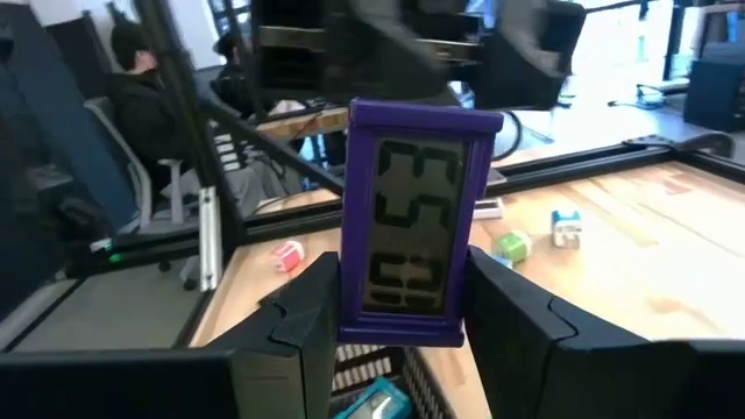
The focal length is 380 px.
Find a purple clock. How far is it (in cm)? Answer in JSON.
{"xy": [420, 149], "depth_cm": 8.8}
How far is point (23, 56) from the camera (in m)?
2.482
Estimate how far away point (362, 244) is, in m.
0.094
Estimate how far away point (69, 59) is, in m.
2.742
